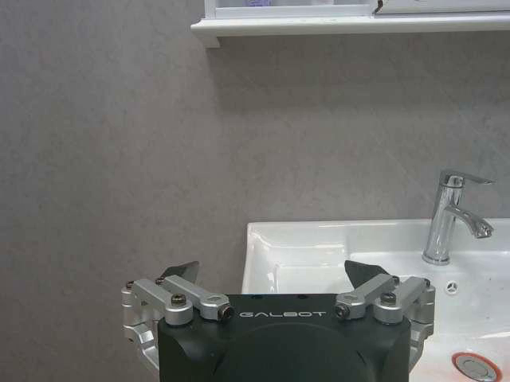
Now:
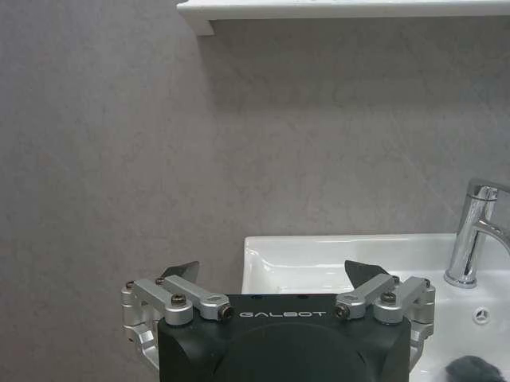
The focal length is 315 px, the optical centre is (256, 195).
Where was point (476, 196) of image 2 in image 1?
[447, 184]
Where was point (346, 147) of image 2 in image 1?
[335, 143]
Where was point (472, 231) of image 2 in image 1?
[444, 215]
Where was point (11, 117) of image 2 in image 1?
[44, 119]
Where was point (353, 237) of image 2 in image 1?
[342, 222]
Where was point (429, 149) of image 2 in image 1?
[408, 144]
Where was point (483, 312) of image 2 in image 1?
[453, 284]
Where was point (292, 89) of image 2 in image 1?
[288, 93]
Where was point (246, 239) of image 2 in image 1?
[249, 224]
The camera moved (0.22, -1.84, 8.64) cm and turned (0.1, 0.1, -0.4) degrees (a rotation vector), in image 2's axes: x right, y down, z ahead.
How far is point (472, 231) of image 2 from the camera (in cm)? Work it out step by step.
In image 1: (444, 215)
Lens distortion: small
Without the rotation = (444, 215) rotated by (-0.1, -0.1, 0.4) degrees = (443, 217)
Disparity in x = 443 − 472 = -29 px
Pixels from centre = 443 − 256 = 187 px
Depth = (focal length × move right − pixels from centre × move ahead) / disparity = (315 × 0.22 − 187 × 8.64) / (-29) = (69.3 − 1615.68) / (-29) = -1546.38 / (-29) = 53.3 cm
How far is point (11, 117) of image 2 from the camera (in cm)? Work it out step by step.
In image 1: (44, 119)
Lens distortion: small
Without the rotation = (44, 119) rotated by (-0.1, -0.1, 0.4) degrees = (44, 118)
Disparity in x = 44 − 11 = 33 px
Pixels from centre = 44 − 256 = -212 px
Depth = (focal length × move right − pixels from centre × move ahead) / disparity = (315 × 0.22 − (-212) × 8.64) / 33 = (69.3 − (-1831.68)) / 33 = 1900.98 / 33 = 57.6 cm
